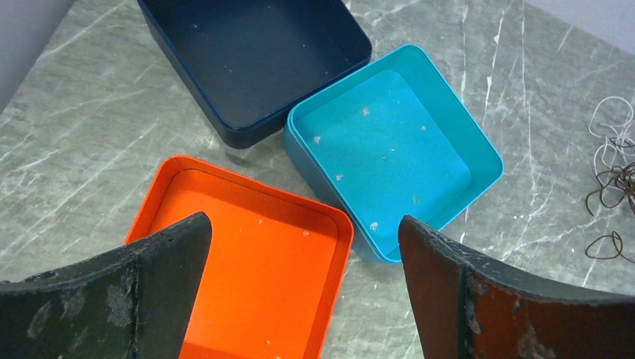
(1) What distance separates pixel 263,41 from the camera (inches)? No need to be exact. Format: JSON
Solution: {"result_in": 15}
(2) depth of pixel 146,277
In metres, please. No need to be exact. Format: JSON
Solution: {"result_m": 0.09}
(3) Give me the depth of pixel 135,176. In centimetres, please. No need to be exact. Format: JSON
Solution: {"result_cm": 32}
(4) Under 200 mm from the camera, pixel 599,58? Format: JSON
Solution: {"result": false}
